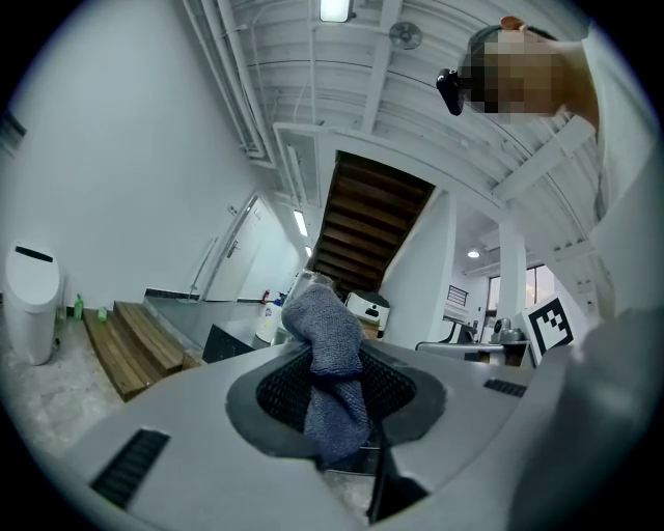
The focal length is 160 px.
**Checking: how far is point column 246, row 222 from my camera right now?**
Approx. 2.52 meters.

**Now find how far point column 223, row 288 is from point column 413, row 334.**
Approx. 2.94 meters.

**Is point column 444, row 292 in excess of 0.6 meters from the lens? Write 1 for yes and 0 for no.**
1

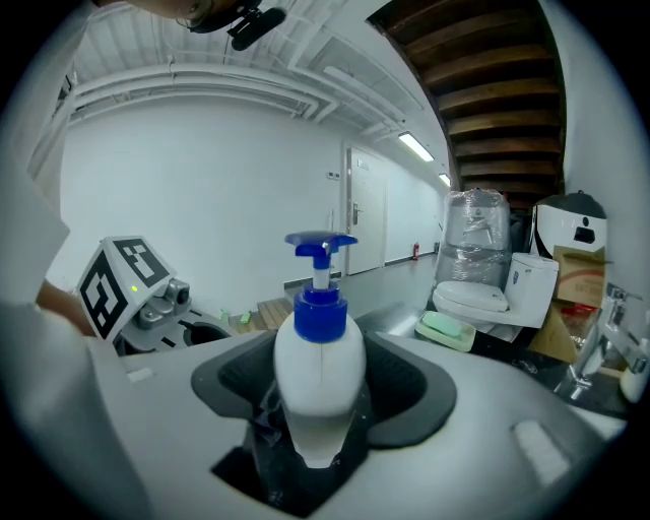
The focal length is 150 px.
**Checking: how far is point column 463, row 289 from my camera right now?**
Approx. 0.69 meters.

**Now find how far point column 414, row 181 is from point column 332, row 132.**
Approx. 2.50 meters.

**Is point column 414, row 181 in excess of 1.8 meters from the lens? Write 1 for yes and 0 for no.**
1

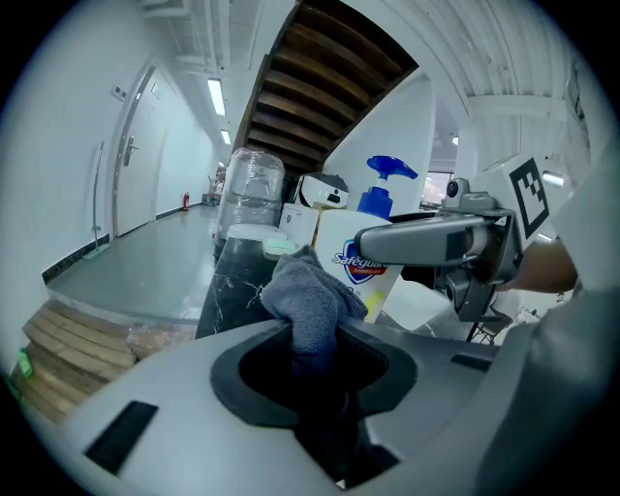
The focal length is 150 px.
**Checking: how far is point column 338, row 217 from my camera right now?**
Approx. 0.13 meters.

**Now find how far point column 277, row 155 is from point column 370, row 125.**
Approx. 1.40 meters.

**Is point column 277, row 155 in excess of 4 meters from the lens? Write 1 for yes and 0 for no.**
0

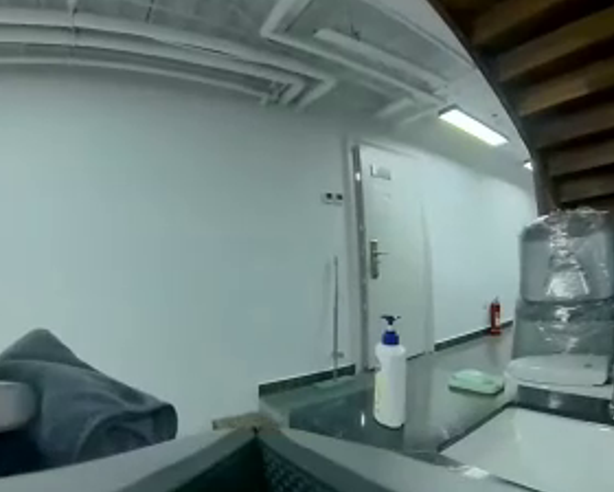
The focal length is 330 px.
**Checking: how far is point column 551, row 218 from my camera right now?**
Approx. 1.46 meters.

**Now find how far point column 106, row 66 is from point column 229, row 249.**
Approx. 1.51 meters.

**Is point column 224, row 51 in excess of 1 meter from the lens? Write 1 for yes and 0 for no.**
1

